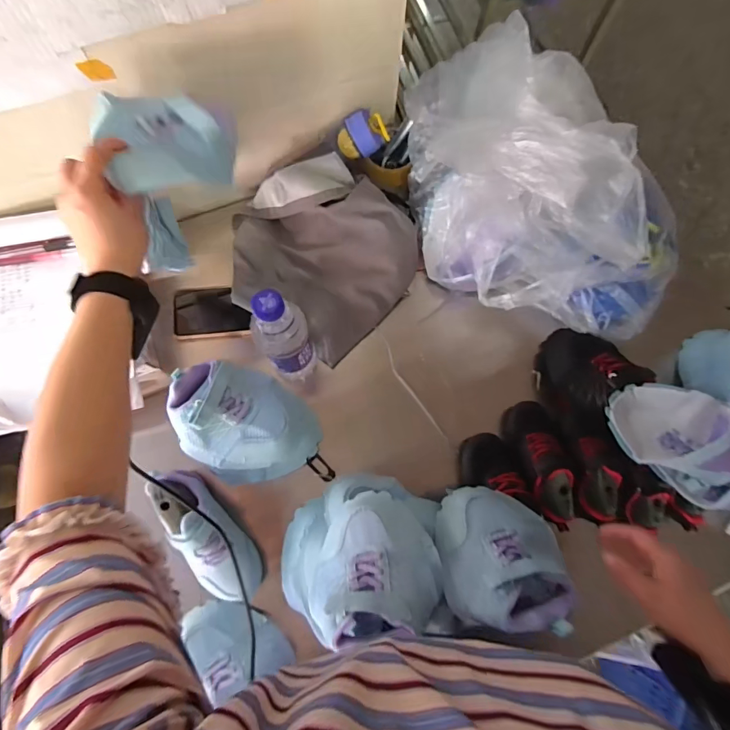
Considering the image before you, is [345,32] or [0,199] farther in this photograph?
[0,199]

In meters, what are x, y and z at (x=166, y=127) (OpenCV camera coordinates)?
(-0.194, -0.232, 0.424)

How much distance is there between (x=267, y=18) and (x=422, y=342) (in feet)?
1.42

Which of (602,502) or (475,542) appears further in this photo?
(602,502)

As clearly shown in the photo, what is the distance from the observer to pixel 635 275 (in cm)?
57.9

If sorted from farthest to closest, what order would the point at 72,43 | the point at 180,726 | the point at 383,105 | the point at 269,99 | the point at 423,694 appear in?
1. the point at 383,105
2. the point at 269,99
3. the point at 72,43
4. the point at 423,694
5. the point at 180,726

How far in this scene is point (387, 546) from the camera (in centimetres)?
45.6

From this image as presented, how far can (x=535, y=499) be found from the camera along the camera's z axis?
558 millimetres

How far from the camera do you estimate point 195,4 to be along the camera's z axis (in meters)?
0.43

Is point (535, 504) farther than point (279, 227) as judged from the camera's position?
No

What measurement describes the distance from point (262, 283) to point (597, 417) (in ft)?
1.65

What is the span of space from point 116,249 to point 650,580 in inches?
22.73

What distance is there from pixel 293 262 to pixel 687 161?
1.84 meters

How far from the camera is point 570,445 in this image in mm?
567

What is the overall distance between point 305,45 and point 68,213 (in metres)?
0.34

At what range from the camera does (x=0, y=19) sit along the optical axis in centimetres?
38.2

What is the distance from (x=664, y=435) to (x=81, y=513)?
605mm

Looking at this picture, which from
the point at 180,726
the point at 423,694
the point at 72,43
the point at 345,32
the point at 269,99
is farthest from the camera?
the point at 269,99

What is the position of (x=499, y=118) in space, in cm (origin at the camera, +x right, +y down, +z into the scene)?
(15.4, -28.1, 49.4)

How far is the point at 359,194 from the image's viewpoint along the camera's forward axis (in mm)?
603

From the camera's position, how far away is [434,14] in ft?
4.56

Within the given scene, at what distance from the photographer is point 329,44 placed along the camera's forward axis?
1.708 ft

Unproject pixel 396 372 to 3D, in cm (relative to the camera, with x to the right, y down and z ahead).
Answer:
(4.8, 1.1, 64.8)
